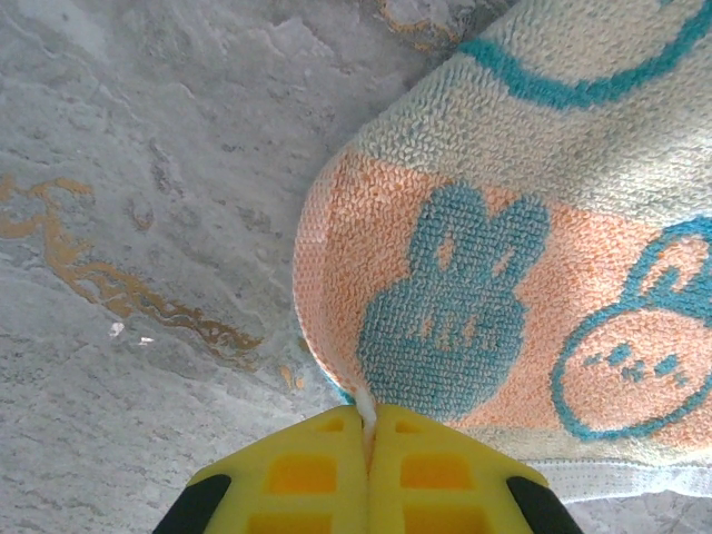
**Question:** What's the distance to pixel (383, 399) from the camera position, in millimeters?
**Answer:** 110

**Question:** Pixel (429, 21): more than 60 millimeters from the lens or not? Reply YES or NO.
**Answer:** YES

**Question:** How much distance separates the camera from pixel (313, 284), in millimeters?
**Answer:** 100

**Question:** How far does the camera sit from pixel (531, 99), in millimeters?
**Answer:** 95

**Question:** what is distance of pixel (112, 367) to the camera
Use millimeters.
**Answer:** 101

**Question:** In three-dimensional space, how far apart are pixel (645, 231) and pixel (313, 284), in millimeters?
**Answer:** 84

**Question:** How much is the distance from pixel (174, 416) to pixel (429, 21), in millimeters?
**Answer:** 108

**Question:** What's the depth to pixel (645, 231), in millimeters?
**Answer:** 109

